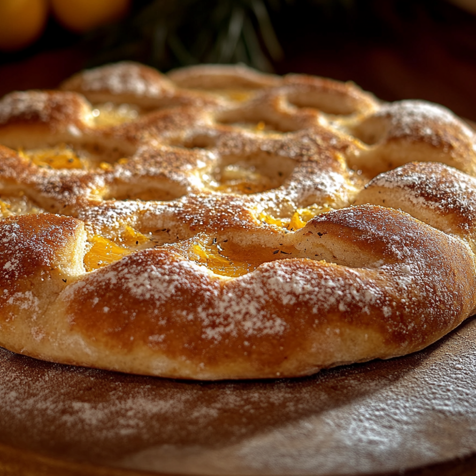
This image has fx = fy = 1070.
How much does the orange filling at pixel (229,258) measure along its longest side? Measure in centimetres. Use a full sentence.
The length of the orange filling at pixel (229,258) is about 3.6 centimeters.
How much does the bread hole at pixel (249,174) measure along its longest side? Measure in centimetres. Use a full sentence.
The length of the bread hole at pixel (249,174) is about 4.5 centimeters.
The orange filling at pixel (229,258) and the bread hole at pixel (249,174): which one is nearer to the camera? Use a full sentence.
Looking at the orange filling at pixel (229,258) and the bread hole at pixel (249,174), what sits nearer the lens is the orange filling.
